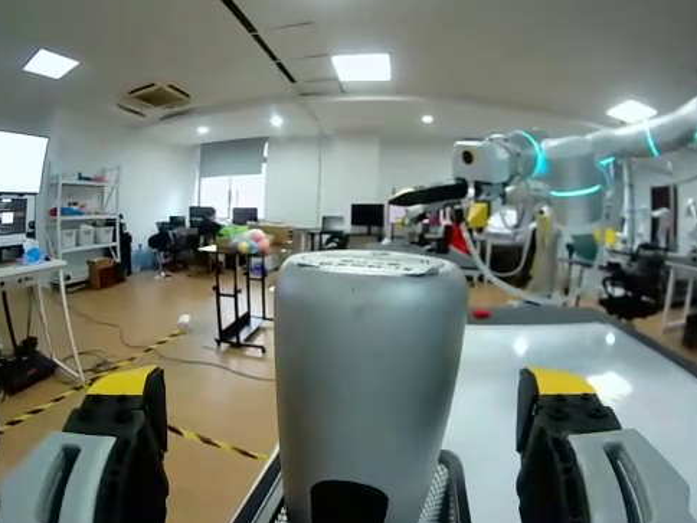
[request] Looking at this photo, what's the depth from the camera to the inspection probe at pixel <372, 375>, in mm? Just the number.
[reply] 59
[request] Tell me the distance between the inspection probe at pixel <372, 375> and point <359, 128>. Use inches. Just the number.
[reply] 205.4
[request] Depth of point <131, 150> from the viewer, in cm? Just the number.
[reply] 390.9
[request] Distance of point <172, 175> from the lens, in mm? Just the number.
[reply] 4862
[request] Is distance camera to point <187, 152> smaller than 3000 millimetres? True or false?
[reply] False
